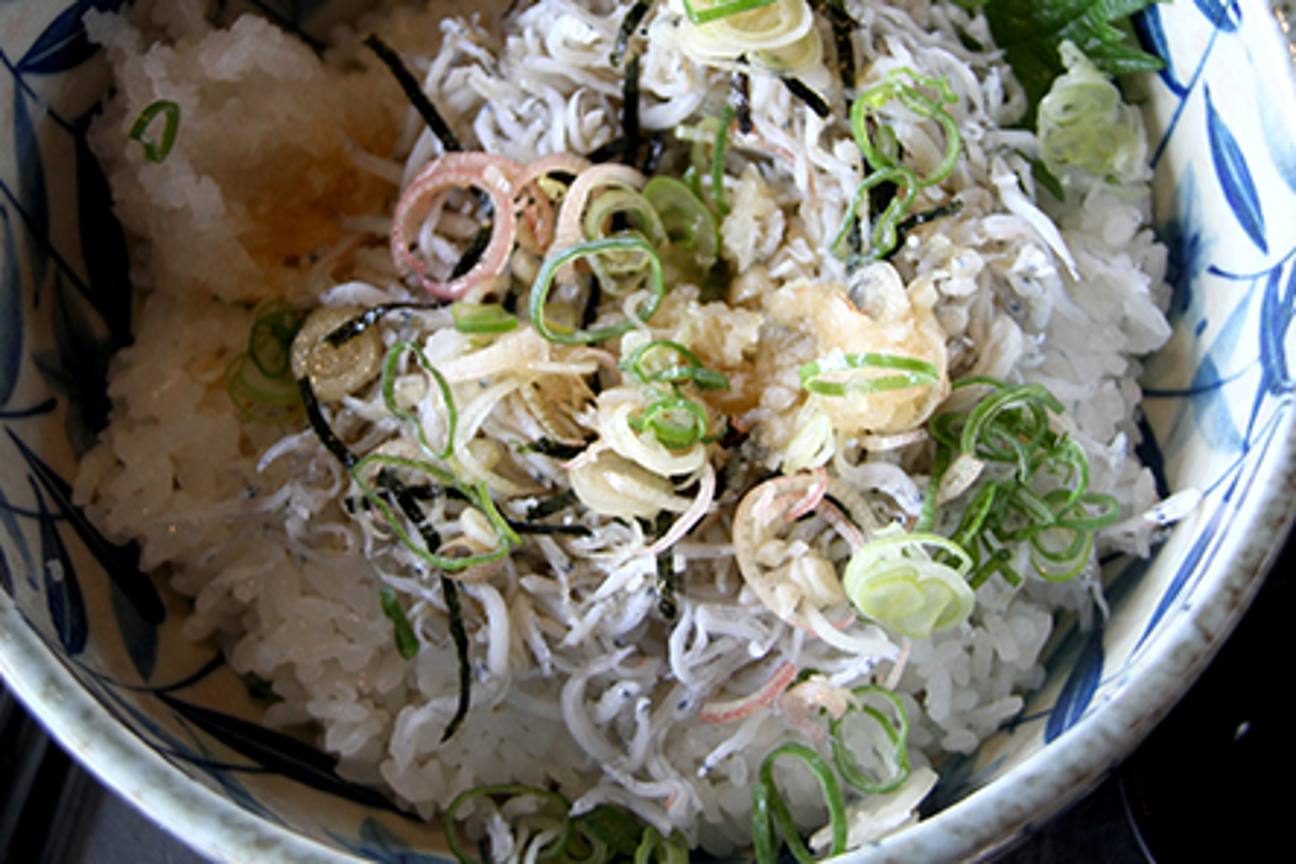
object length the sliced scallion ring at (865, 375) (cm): 1.3
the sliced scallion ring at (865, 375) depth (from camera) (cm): 16.0
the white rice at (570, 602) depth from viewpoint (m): 0.169
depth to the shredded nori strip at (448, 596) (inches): 6.6
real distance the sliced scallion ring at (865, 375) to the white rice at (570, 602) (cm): 3.8
